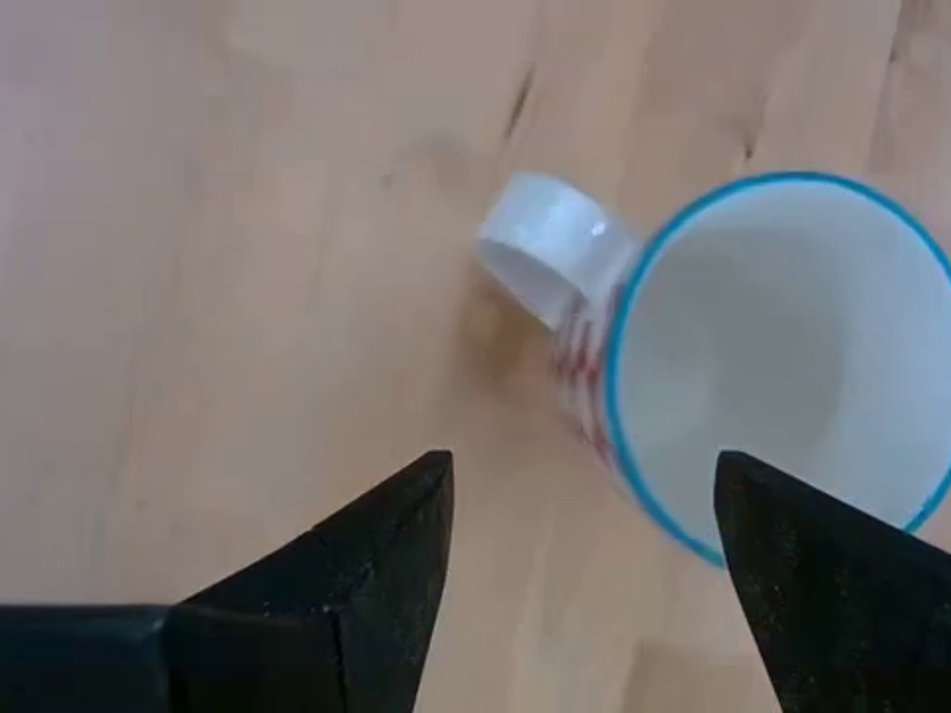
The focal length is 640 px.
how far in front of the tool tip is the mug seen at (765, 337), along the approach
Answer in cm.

12.9

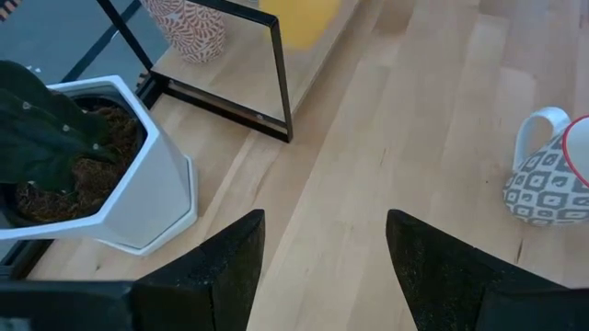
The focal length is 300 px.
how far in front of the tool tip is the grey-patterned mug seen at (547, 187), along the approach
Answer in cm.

14.9

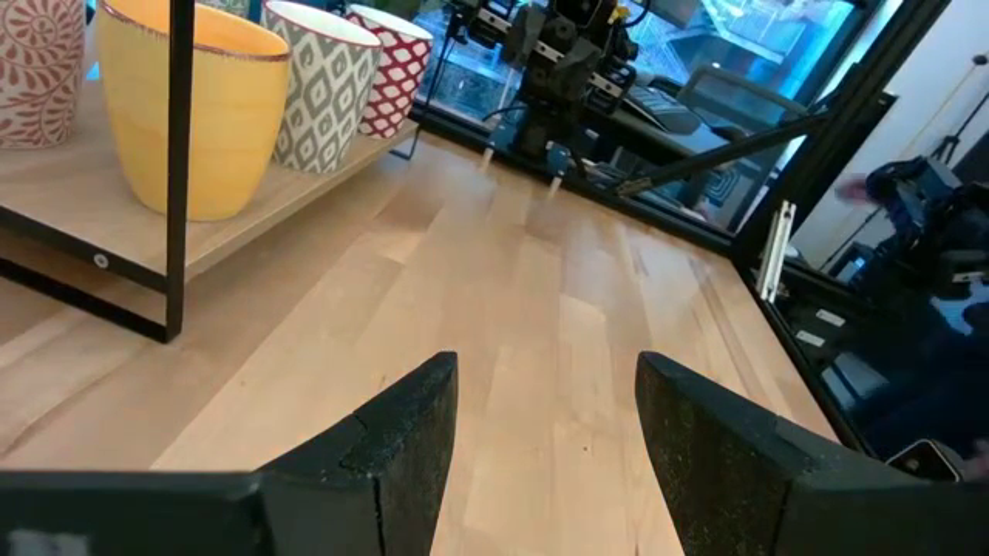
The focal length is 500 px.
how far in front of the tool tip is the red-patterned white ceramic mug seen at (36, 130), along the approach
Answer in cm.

20.0

